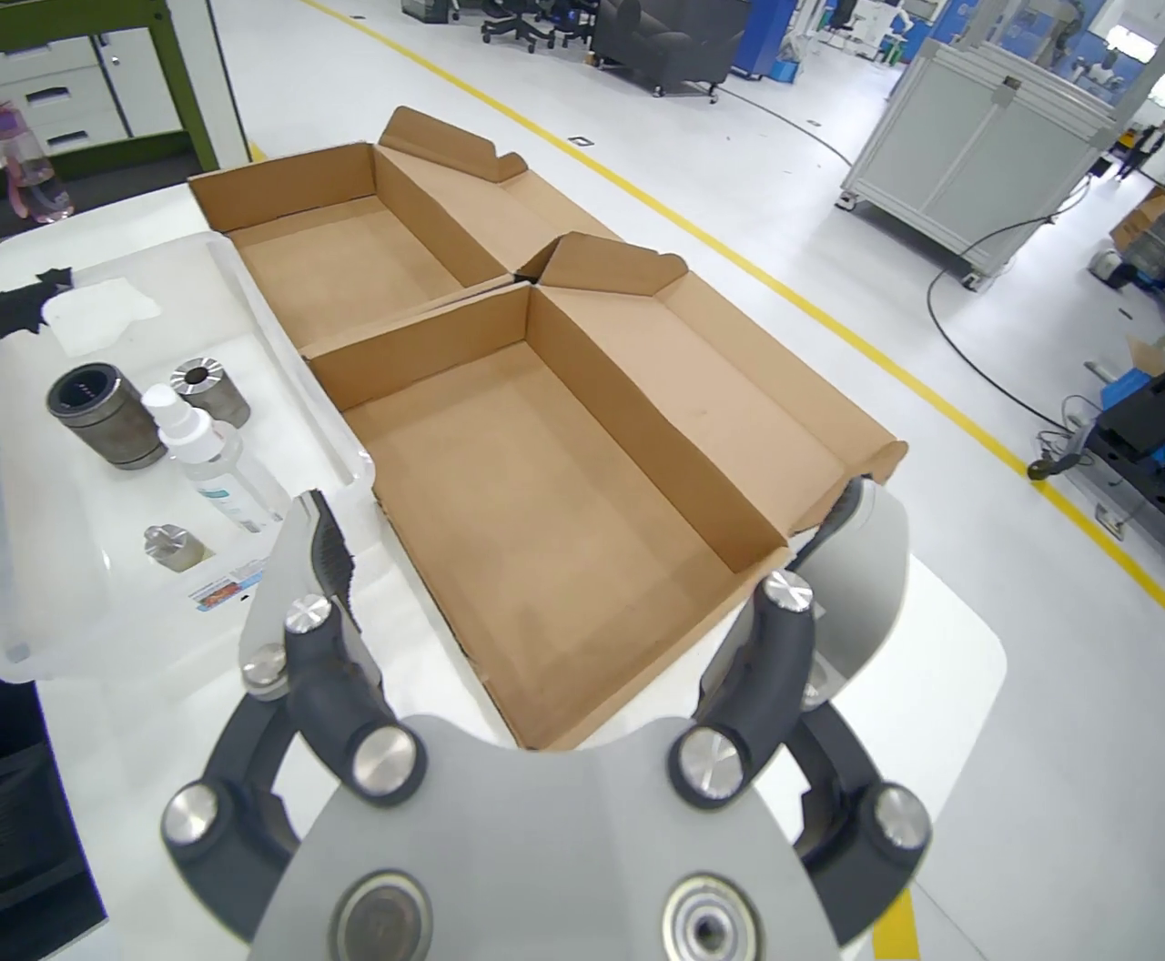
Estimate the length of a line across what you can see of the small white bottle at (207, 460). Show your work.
Physical size ~ 3.6 cm
Endpoints: (188, 476), (239, 435)
Apparent size = sqrt((239 - 188)**2 + (476 - 435)**2) = 65 px
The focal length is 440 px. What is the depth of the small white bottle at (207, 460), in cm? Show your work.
Depth = focal length * physical size / apparent size = 440 * 3.6 / 65 = 24.4 cm
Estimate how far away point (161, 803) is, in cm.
23.0
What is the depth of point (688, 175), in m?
2.33
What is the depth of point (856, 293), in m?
1.93
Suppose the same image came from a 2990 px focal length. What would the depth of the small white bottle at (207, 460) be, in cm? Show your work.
Depth = focal length * physical size / apparent size = 2990 * 3.6 / 65 = 165.6 cm
